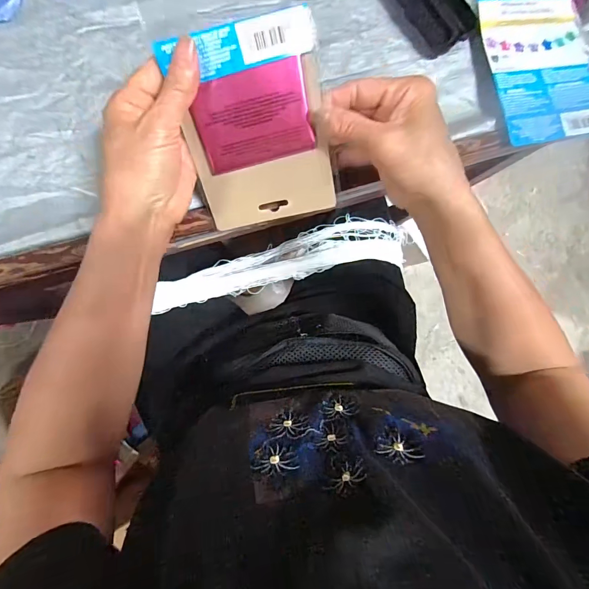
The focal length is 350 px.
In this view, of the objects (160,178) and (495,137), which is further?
(495,137)

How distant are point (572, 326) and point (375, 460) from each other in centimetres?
129.8

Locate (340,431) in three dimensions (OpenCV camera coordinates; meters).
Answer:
(0.034, 0.102, 0.264)

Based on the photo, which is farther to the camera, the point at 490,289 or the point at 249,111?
the point at 490,289

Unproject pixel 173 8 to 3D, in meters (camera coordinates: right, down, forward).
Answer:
(-0.124, -0.292, 0.343)

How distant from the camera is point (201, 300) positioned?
0.519m

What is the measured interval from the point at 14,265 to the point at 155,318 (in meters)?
0.218

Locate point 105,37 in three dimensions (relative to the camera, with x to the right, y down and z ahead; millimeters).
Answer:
(-187, -254, 330)

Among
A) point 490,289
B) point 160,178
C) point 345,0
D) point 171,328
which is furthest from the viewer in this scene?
point 171,328

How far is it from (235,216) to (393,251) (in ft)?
1.005

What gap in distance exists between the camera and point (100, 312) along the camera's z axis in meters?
0.257

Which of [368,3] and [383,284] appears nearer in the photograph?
[368,3]

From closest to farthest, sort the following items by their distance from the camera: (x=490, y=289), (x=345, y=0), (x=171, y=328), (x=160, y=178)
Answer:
(x=160, y=178) → (x=490, y=289) → (x=345, y=0) → (x=171, y=328)

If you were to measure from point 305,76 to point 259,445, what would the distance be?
27.9 centimetres

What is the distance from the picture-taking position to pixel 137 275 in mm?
267

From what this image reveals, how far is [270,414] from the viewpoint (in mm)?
282

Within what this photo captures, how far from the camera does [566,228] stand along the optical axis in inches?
47.84

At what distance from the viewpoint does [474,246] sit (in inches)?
11.41

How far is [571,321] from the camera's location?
3.947ft

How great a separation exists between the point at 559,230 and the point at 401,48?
1.154 metres

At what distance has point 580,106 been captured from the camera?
0.370 m

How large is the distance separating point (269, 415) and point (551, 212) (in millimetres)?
1366

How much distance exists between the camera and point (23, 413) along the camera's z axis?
0.842 feet
